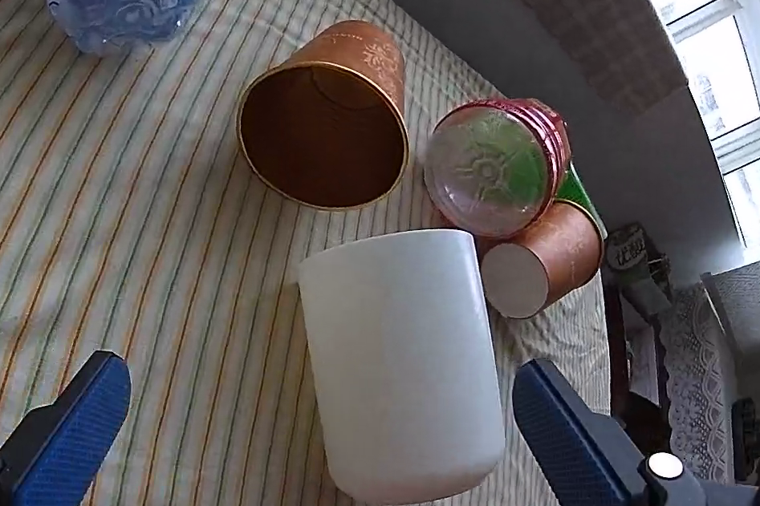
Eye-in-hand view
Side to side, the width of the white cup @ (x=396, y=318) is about 6 centimetres.
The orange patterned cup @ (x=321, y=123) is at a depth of 25 centimetres.
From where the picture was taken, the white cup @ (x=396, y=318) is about 16 centimetres away.
